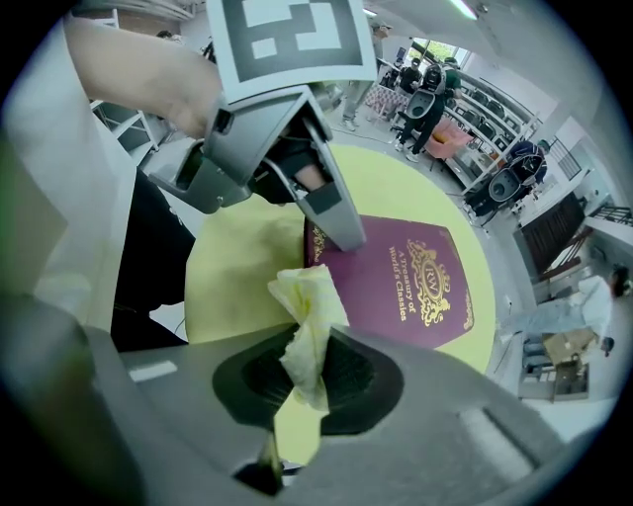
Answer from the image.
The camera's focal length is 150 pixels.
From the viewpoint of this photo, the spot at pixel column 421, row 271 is 144 mm away.
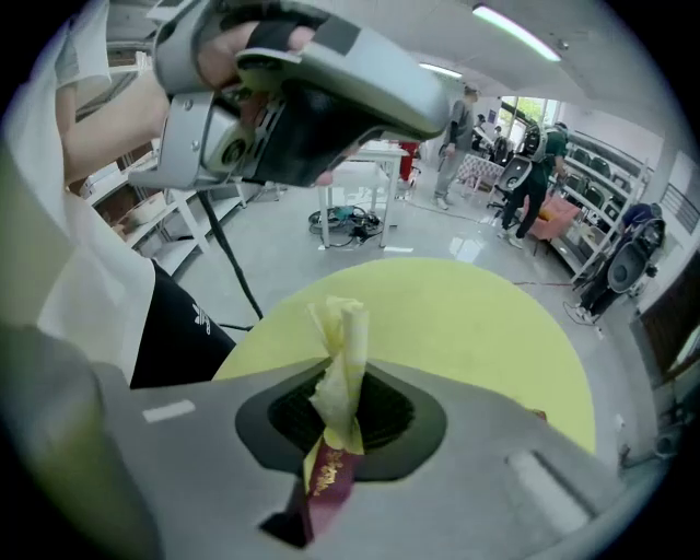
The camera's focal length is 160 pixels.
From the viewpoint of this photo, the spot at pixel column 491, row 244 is 1547 mm away.
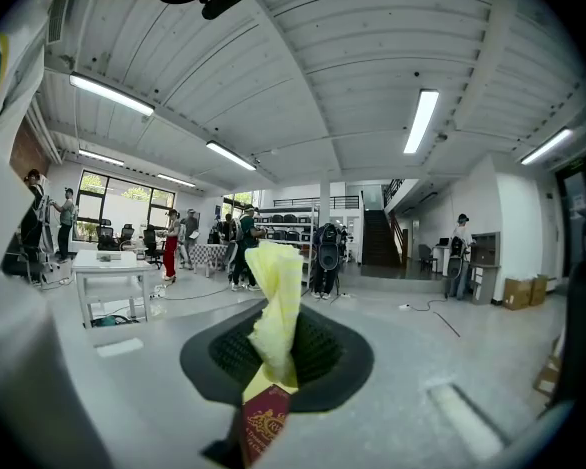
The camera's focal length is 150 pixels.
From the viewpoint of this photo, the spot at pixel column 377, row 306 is 2193 mm away.
